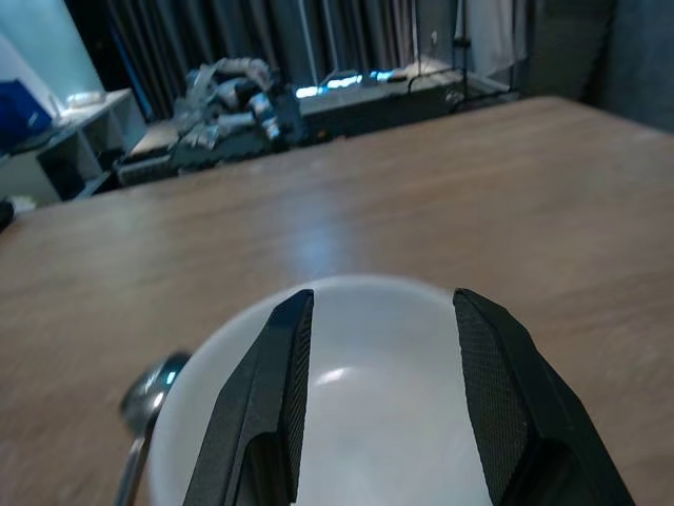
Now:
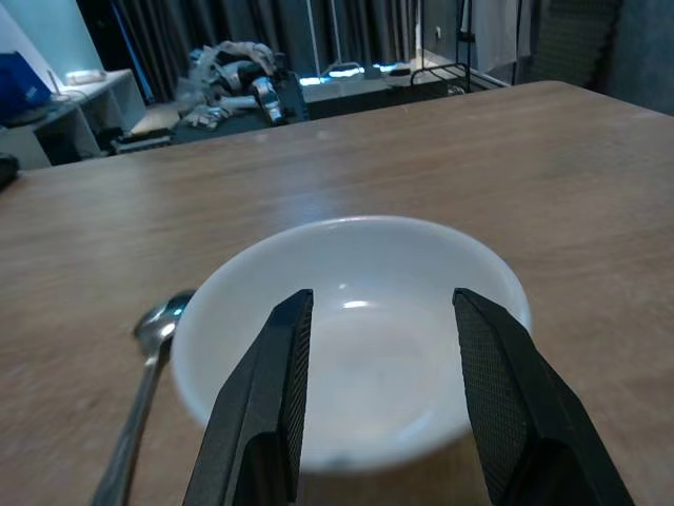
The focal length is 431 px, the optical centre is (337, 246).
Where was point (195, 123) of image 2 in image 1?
[193, 144]
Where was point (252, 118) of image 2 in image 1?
[250, 136]
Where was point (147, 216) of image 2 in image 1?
[141, 262]
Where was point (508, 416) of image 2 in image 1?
on the gripper
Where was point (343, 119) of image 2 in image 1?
[338, 146]
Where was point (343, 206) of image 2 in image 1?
[338, 247]
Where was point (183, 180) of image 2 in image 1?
[177, 220]
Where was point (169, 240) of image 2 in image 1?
[161, 291]
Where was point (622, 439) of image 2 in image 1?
out of view
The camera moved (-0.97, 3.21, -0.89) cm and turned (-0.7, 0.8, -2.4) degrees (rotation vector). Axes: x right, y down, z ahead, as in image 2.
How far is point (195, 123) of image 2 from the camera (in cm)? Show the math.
Same point in image 1: (193, 144)
Lens distortion: small
Corrected for the turn = (193, 144) rotated by (0.7, -0.8, 2.4) degrees = (190, 132)
Shift in y = 132 − 123 = 9 px, too small to triangulate
Estimated depth ≈ 163.9 cm
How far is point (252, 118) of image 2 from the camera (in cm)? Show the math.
Same point in image 1: (250, 136)
Lens distortion: small
Corrected for the turn = (250, 136) rotated by (0.7, -0.8, 2.4) degrees = (248, 126)
Shift in y = 126 − 118 = 8 px, too small to triangulate
Estimated depth ≈ 158.9 cm
